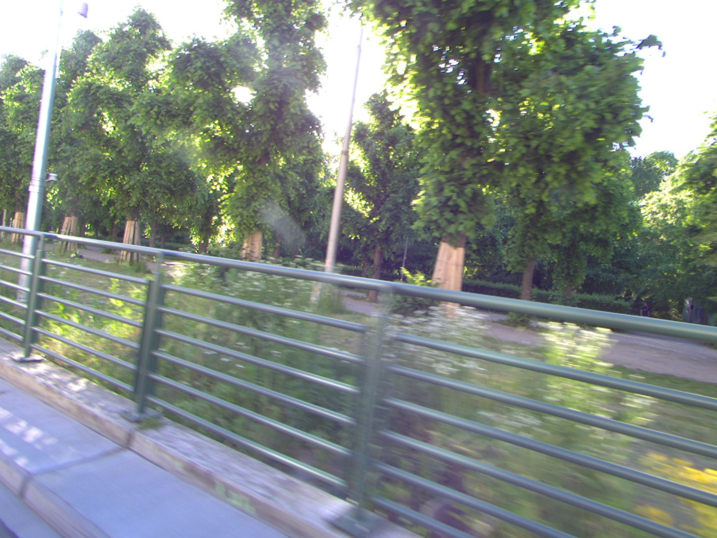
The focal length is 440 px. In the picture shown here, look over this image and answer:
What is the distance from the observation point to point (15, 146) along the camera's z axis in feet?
66.2

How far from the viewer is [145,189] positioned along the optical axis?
54.3 feet

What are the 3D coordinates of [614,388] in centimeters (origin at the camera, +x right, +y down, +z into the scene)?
(390, 176, 650)

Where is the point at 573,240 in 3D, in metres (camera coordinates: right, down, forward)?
(10.40, -1.31, 20.89)

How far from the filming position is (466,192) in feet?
30.0

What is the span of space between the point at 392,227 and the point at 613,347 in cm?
927

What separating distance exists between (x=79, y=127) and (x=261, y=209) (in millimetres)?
8950

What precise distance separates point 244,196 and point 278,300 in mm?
9027

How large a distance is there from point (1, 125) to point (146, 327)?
19641 mm

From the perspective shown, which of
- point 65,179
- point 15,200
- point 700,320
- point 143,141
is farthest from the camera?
point 700,320

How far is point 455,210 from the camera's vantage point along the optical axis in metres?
9.62

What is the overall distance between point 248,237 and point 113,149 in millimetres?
8220

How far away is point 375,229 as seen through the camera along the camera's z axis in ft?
61.7

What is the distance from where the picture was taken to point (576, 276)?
69.7 ft

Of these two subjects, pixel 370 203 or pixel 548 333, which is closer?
pixel 548 333

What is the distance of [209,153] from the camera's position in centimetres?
1292

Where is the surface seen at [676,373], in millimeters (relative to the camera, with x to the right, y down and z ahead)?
(7272, 2295, 9683)

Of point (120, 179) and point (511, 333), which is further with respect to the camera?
point (120, 179)

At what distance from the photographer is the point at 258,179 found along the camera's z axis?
13469mm

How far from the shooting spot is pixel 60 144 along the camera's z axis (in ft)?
54.7

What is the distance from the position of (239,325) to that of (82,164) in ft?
47.3

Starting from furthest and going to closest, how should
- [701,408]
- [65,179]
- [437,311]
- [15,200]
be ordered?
[15,200], [65,179], [437,311], [701,408]

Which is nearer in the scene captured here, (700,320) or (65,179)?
(65,179)
